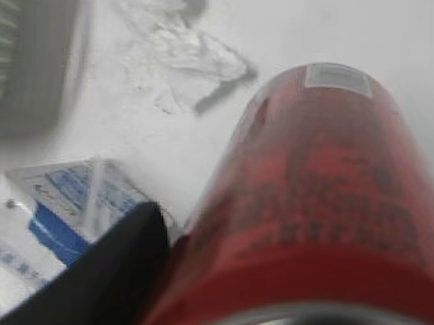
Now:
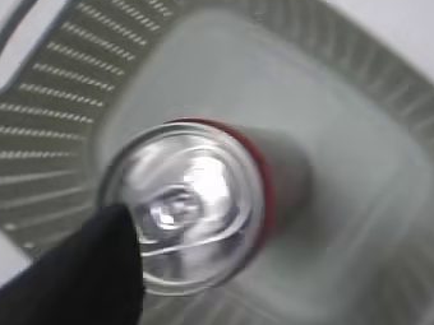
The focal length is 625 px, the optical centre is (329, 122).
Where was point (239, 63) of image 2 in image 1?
out of view
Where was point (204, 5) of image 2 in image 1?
out of view
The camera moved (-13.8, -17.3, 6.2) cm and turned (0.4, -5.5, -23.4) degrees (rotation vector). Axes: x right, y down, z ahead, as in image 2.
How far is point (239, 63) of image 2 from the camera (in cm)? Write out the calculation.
Same point in image 1: out of view, so can't triangulate
Depth by eye: about 35.0 cm
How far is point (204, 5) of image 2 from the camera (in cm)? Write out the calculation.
Same point in image 1: out of view, so can't triangulate
Depth by eye: about 35.3 cm
